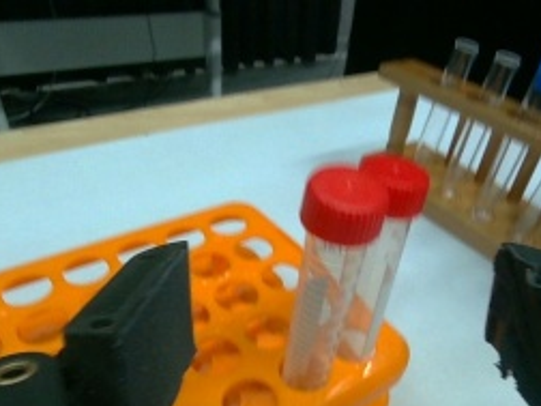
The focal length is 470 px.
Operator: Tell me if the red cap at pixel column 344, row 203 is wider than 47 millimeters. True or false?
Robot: False.
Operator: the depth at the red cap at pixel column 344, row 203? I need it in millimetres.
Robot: 108 millimeters.
